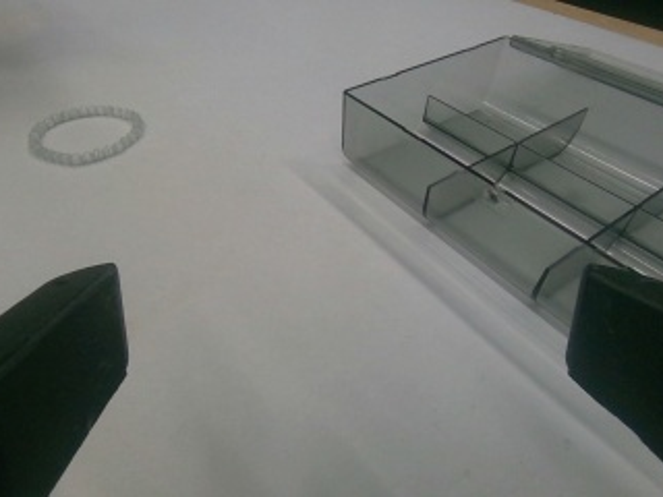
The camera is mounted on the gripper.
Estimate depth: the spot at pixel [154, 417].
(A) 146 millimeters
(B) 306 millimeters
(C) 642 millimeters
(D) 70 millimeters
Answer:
(A)
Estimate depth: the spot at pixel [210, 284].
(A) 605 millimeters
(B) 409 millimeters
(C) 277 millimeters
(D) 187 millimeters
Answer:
(D)
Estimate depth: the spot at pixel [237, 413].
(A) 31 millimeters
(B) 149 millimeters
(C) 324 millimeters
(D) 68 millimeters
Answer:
(B)
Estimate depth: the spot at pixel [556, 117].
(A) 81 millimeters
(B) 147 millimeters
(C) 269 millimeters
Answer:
(C)
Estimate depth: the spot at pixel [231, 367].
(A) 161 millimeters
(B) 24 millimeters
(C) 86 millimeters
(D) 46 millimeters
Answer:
(A)
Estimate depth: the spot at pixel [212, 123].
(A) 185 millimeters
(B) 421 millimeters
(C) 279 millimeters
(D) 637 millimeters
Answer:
(C)
